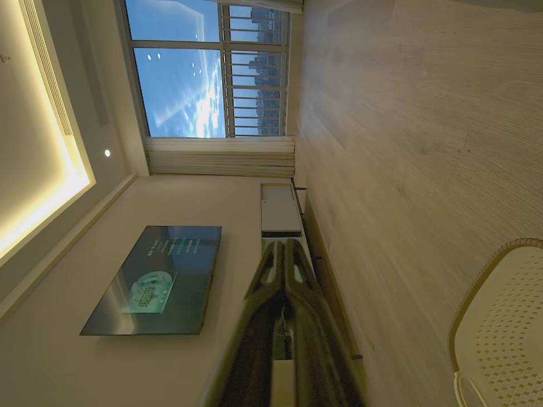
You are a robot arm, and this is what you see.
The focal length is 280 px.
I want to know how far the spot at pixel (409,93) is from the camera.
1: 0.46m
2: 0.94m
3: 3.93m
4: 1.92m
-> 2
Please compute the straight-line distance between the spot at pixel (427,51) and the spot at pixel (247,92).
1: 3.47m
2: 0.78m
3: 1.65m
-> 1
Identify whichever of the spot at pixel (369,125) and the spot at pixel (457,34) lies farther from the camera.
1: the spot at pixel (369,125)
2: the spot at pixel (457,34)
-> 1
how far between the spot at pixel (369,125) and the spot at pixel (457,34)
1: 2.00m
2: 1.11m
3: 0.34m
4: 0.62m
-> 4
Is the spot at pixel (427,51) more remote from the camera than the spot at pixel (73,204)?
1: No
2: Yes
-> 1
